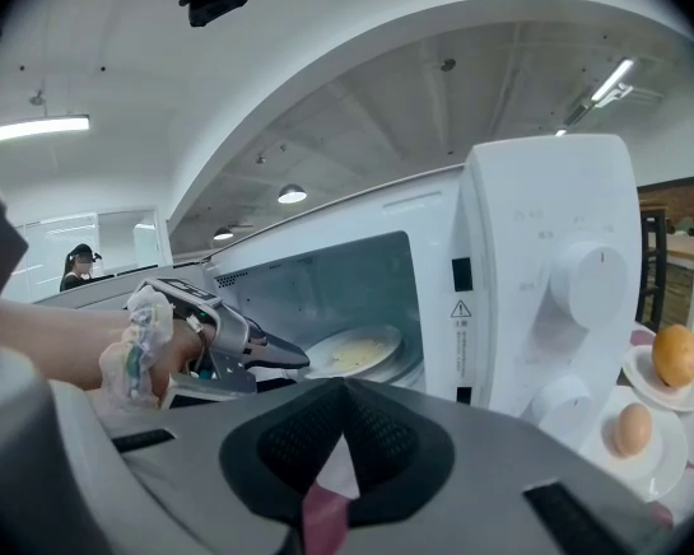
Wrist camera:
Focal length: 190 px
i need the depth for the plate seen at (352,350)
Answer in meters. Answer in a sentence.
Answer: In camera coordinates, the plate seen at (352,350) has a depth of 0.280 m.
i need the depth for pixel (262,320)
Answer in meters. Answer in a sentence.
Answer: In camera coordinates, pixel (262,320) has a depth of 0.350 m.
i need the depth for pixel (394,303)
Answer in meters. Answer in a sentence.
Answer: In camera coordinates, pixel (394,303) has a depth of 0.411 m.
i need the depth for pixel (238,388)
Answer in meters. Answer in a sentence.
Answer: In camera coordinates, pixel (238,388) has a depth of 0.104 m.
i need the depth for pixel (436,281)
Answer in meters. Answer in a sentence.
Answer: In camera coordinates, pixel (436,281) has a depth of 0.123 m.
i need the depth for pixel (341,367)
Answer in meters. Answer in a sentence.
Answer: In camera coordinates, pixel (341,367) has a depth of 0.245 m.
